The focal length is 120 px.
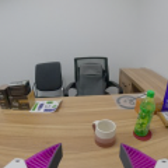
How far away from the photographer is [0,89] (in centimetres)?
65.6

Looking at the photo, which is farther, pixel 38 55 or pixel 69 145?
pixel 38 55

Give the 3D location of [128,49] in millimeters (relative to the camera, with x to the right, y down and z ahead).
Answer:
(678, -551, 1781)

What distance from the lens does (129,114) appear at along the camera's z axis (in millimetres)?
610

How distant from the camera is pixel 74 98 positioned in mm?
807

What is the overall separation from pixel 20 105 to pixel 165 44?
4.960 ft

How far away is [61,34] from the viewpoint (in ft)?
5.510

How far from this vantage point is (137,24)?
64.23 inches

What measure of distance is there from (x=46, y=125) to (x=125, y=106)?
0.445m

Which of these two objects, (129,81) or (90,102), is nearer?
(90,102)

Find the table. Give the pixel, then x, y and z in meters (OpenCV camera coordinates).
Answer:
(17, 145), at (-0.294, 0.252, 0.423)

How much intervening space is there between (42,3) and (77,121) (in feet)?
5.900

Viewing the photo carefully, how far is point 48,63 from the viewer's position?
5.262 ft

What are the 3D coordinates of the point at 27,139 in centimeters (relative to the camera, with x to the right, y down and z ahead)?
(-25.6, 23.7, 46.0)

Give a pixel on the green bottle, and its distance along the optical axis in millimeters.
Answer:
[145, 115], 409 millimeters

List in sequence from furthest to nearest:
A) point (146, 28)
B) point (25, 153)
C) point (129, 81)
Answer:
point (146, 28) → point (129, 81) → point (25, 153)

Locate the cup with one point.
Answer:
[105,132]

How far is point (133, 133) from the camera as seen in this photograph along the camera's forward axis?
46.6 cm

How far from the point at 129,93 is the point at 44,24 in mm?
1515

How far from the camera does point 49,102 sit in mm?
759
